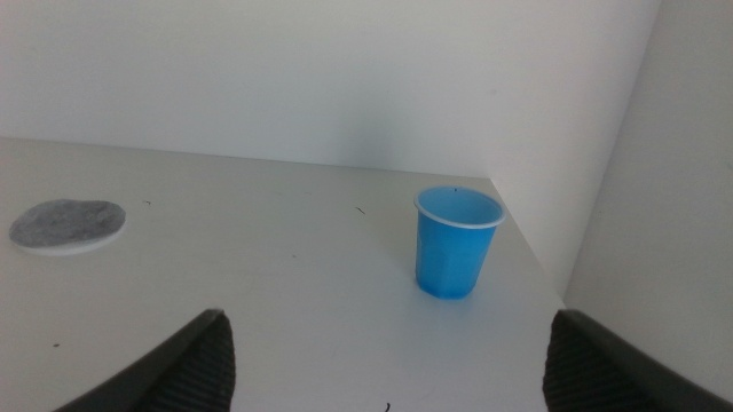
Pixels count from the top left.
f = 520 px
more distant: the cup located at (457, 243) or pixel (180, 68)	pixel (180, 68)
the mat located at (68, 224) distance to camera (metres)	0.458
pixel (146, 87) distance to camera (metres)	0.603
